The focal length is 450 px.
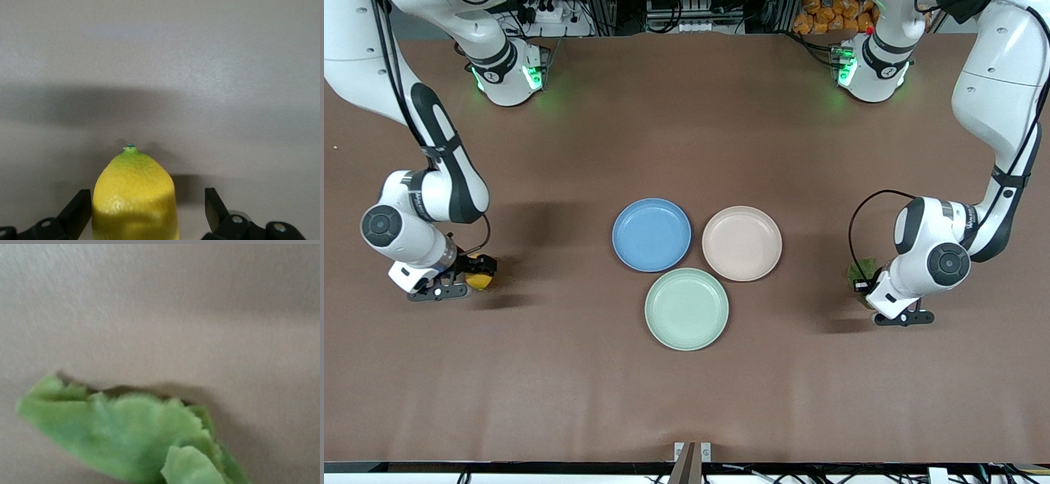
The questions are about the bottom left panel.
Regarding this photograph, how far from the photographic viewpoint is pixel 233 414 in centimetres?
14.8

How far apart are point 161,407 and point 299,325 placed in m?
0.05

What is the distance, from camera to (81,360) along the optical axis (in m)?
0.15

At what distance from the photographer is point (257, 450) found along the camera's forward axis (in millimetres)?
151

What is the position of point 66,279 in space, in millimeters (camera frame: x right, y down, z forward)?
(-29, -27, 144)

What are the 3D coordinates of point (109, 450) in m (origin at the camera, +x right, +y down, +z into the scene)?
(-0.017, 0.029, 0.151)

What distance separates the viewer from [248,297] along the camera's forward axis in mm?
137

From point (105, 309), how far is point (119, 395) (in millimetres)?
28

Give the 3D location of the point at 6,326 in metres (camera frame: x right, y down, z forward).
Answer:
(-0.049, -0.012, 0.151)

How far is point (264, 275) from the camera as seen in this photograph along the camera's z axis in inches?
5.32

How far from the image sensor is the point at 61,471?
16.3cm

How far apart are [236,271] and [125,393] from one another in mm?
53

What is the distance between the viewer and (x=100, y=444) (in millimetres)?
151

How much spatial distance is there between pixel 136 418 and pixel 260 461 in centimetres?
4.5

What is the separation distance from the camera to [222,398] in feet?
0.48

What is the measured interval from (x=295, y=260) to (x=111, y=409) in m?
0.07

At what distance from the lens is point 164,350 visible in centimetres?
14.6
